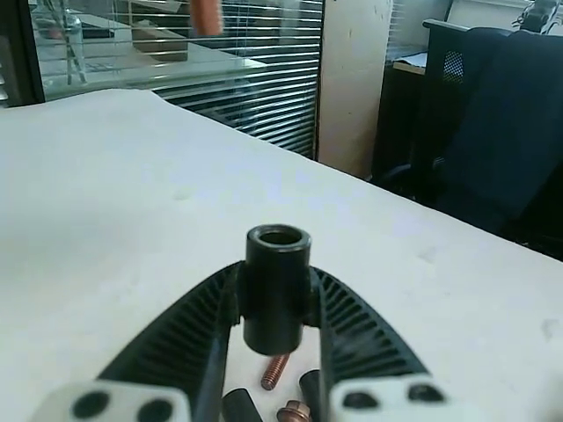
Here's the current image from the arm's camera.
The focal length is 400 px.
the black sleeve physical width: 0.9 inches
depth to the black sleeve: 4.7 inches
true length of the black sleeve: 1.7 inches
